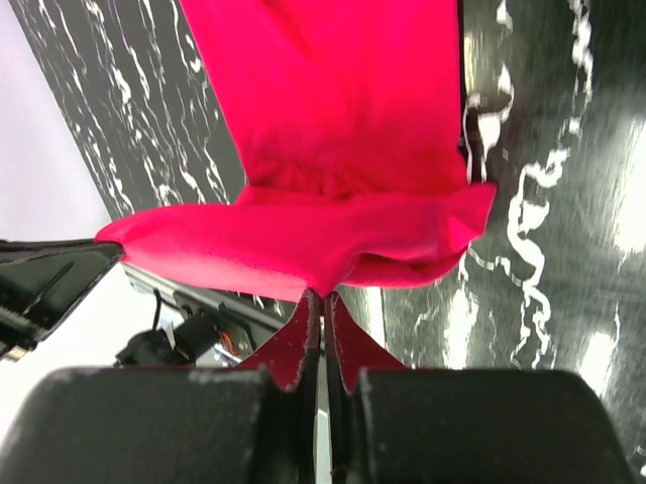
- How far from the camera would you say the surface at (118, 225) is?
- ~30.7cm.
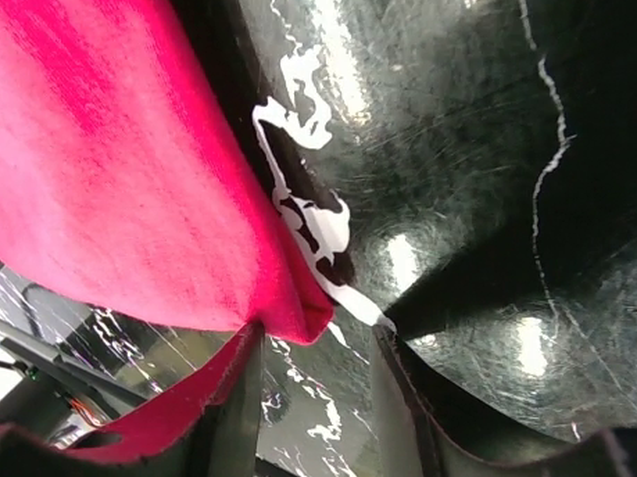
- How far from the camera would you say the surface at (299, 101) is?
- ~10.8cm.
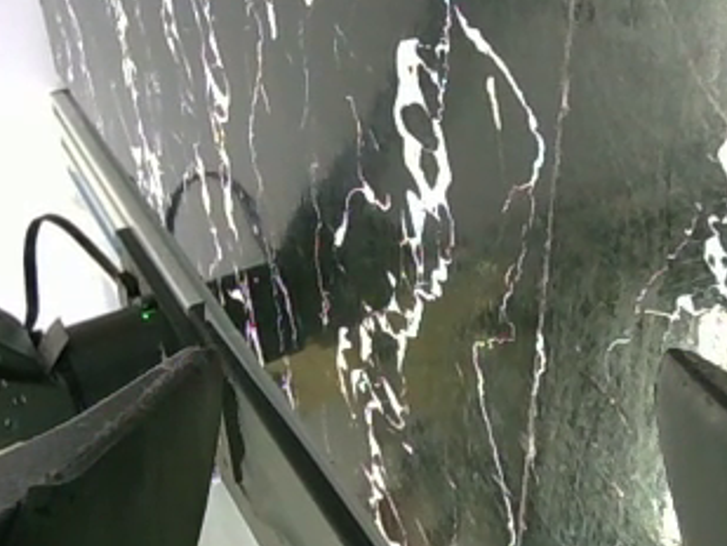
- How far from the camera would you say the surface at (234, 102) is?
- ~35.1cm.
